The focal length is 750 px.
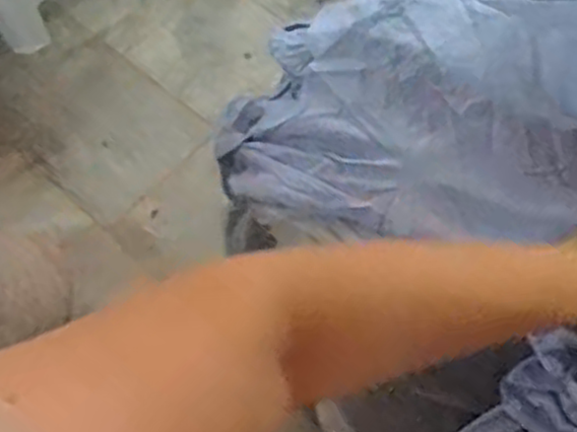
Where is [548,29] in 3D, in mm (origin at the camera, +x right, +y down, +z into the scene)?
(211, -152, 590)

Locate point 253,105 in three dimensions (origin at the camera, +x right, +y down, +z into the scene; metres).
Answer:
(-0.035, -0.115, 0.793)

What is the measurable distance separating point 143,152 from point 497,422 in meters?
1.215

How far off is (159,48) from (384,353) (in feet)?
4.798

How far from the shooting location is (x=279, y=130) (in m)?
0.722

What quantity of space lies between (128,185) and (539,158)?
1.268 metres

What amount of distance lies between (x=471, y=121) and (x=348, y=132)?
0.113 metres

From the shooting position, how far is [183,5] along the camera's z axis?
1.764 meters

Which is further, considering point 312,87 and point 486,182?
point 312,87

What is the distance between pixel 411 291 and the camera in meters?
0.357

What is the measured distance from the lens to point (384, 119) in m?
0.644

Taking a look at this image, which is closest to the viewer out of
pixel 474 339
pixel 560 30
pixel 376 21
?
pixel 474 339

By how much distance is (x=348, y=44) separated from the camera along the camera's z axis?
668 mm

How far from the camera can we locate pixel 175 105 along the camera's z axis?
1711 mm

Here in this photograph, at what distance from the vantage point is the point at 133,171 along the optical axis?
5.689ft

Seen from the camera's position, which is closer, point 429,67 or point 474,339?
point 474,339

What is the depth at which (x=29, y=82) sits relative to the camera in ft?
5.614

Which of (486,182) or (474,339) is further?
(486,182)

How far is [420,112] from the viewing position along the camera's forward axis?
0.626 metres

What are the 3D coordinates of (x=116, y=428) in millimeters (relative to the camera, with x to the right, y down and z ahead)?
(-56, 70, 257)

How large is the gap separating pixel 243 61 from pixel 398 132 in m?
1.128

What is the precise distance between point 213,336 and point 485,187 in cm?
35.3

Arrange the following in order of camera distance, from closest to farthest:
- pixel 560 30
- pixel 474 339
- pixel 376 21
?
pixel 474 339, pixel 560 30, pixel 376 21
